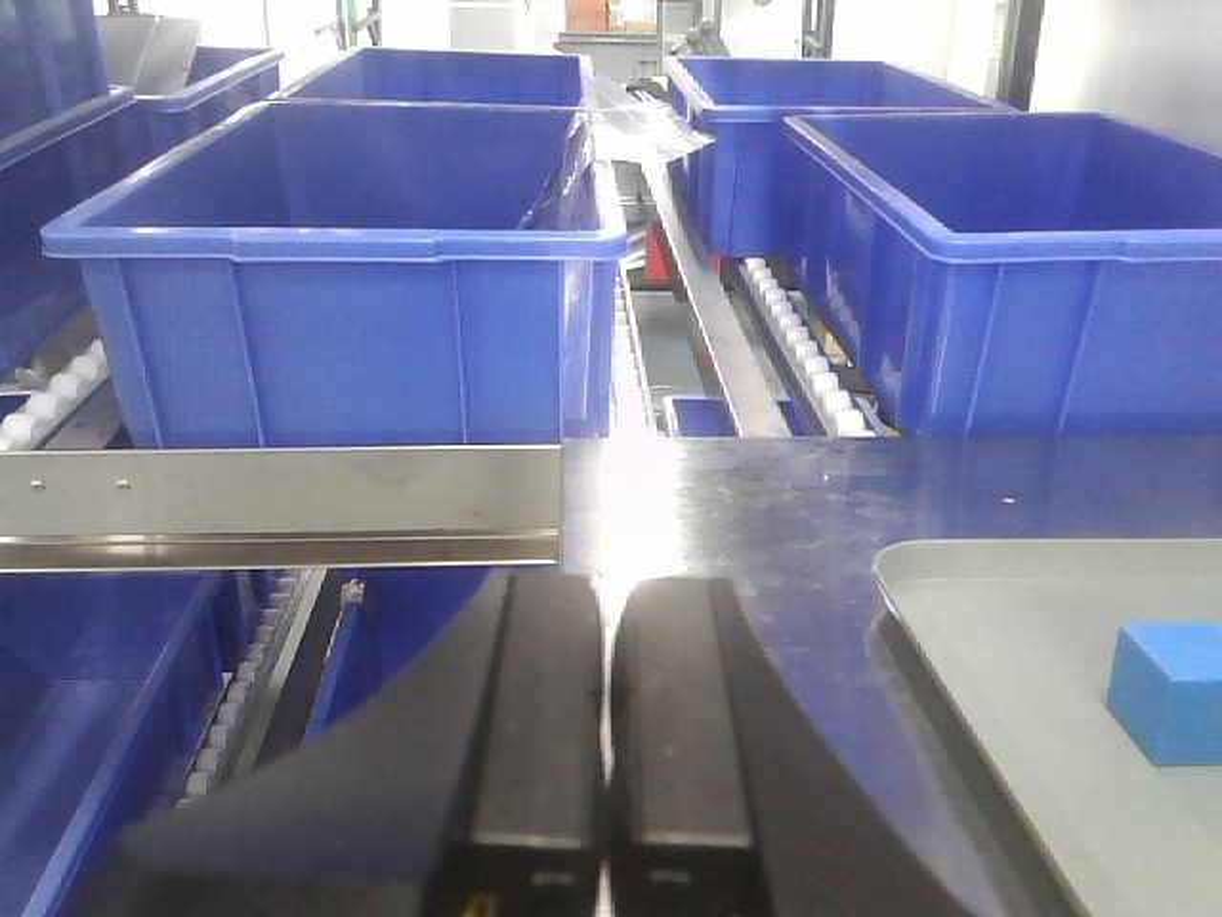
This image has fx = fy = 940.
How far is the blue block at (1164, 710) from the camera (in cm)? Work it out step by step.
Actual size ~ 4.7 cm
Edges: (1164, 623), (1164, 765)
Size in pixels = 765 - 623 = 142 px
Distance = focal length * actual size / size in pixels = 940 * 4.7 / 142 = 31.1 cm
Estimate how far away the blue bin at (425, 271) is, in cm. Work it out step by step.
Actual size ~ 31.9 cm
Edges: (87, 275), (616, 270)
Size in pixels = sqrt((616 - 87)**2 + (275 - 270)**2) = 529 px
Distance = focal length * actual size / size in pixels = 940 * 31.9 / 529 = 56.7 cm
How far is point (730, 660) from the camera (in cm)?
9.8
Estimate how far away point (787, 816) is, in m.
0.075
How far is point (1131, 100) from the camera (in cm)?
119.2
